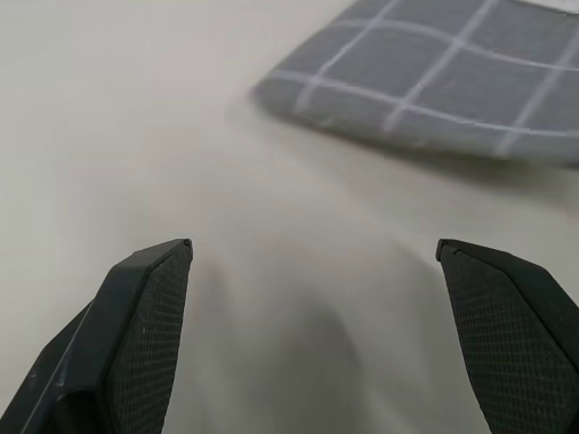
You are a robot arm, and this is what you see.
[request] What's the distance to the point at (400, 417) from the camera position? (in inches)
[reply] 3.9 inches
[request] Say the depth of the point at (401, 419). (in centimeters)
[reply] 9.8 centimeters
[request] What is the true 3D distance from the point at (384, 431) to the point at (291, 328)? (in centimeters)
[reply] 3.1 centimeters
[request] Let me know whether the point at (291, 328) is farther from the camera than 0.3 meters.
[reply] no
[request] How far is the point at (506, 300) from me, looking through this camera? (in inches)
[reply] 3.0 inches
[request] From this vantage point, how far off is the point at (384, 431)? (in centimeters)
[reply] 9.7 centimeters
